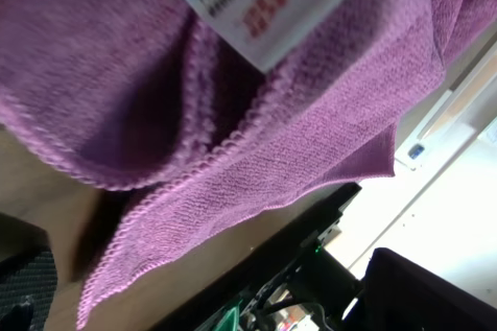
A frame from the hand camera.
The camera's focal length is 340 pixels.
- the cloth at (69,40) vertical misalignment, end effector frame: up 6.3 centimetres
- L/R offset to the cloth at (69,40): left 2.3 centimetres
